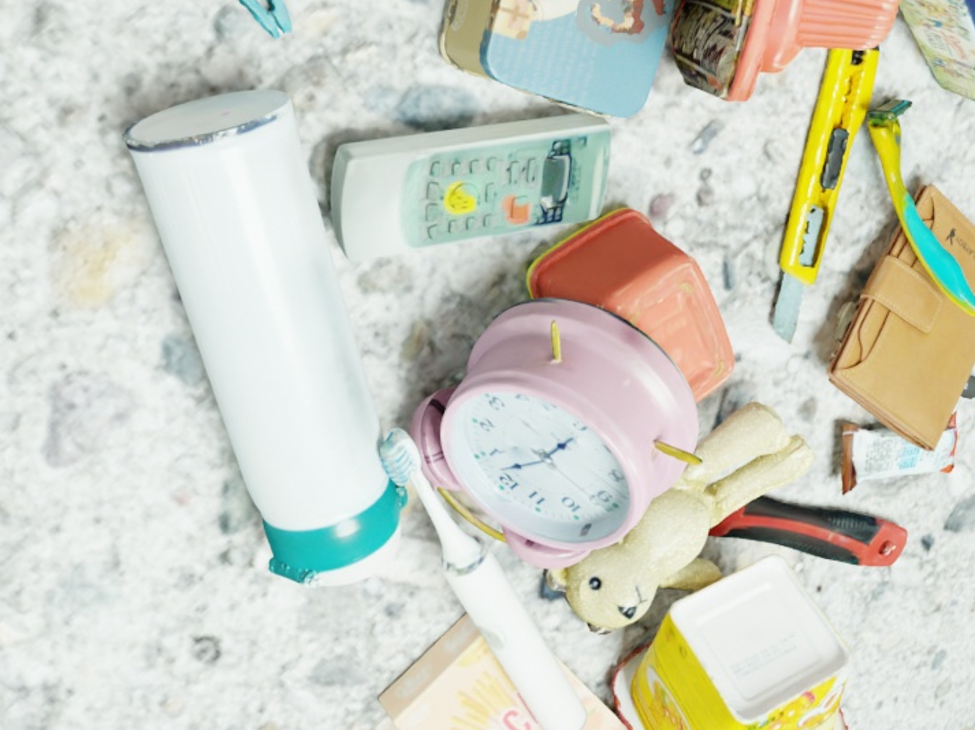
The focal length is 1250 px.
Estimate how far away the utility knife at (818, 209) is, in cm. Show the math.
Opposite edges: (856, 50), (780, 338)
Actual span across the line of sight ≈ 16.7 cm
Span in the image = √((856 - 780)² + (338 - 50)²) = 298 px
Depth = focal length × actual span / span in the image = 1250 × 16.7 / 298 = 70.1 cm
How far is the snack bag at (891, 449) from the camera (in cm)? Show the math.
Opposite edges: (840, 458), (957, 450)
Actual span across the line of sight ≈ 7.4 cm
Span in the image = √((957 - 840)² + (458 - 450)²) = 117 px
Depth = focal length × actual span / span in the image = 1250 × 7.4 / 117 = 79.1 cm
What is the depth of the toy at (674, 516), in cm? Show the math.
Opposite edges: (585, 624), (801, 436)
Actual span across the line of sight ≈ 15.4 cm
Span in the image = √((801 - 585)² + (624 - 436)²) = 286 px
Depth = focal length × actual span / span in the image = 1250 × 15.4 / 286 = 67.3 cm
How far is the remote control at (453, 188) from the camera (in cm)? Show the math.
Opposite edges: (329, 206), (607, 168)
Actual span across the line of sight ≈ 13.2 cm
Span in the image = √((607 - 329)² + (206 - 168)²) = 281 px
Depth = focal length × actual span / span in the image = 1250 × 13.2 / 281 = 58.7 cm
